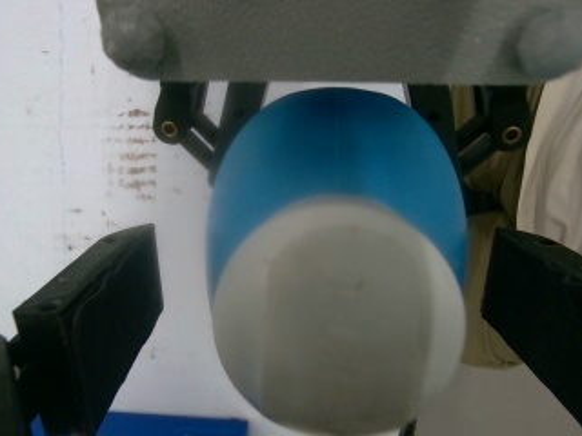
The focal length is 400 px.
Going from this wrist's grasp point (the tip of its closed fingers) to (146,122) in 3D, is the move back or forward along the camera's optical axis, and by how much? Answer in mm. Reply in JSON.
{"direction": "forward", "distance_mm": 194}

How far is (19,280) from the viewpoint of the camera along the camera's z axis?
326 millimetres

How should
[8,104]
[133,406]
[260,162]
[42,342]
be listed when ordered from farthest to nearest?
1. [133,406]
2. [8,104]
3. [260,162]
4. [42,342]

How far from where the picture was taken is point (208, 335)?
13.10 inches

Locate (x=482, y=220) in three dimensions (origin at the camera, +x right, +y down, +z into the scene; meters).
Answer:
(0.222, 0.003, 0.461)

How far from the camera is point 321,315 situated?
81mm

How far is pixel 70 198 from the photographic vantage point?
1.036ft

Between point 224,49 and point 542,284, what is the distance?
0.078 meters

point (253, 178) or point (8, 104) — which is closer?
point (253, 178)

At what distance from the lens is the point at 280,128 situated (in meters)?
0.084

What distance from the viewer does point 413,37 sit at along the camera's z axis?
2.53 inches

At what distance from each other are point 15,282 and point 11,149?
11.2 cm

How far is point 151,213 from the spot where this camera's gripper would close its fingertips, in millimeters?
238

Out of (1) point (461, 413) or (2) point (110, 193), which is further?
(1) point (461, 413)

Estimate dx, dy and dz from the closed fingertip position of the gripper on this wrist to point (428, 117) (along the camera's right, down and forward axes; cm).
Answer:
(3.2, -3.6, 0.3)

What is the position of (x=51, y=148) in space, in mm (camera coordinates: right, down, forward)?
(-192, -56, 310)

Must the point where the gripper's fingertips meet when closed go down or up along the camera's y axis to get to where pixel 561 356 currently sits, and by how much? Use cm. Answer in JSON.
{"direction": "down", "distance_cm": 2.1}

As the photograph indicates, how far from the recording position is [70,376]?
6.5 cm

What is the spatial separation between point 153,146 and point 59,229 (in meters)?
0.107

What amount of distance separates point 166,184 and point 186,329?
4.88 inches

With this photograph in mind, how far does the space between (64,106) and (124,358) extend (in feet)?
0.948

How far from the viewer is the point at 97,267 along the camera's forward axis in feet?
0.258

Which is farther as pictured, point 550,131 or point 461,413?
point 461,413

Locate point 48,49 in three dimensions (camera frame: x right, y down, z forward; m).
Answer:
(-0.189, -0.131, 0.298)

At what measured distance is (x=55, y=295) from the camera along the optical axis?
6.8cm

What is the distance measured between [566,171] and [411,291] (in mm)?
357

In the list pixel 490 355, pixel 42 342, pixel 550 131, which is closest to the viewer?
pixel 42 342
